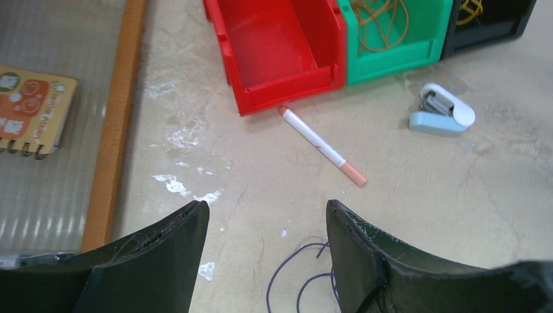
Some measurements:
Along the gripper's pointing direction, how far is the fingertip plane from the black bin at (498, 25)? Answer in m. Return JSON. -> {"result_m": 0.260}
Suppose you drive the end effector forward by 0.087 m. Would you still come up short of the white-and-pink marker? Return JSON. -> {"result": true}
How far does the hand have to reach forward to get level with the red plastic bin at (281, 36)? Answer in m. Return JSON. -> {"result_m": 0.263}
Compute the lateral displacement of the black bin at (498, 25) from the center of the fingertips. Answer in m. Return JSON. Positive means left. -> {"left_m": -0.269}
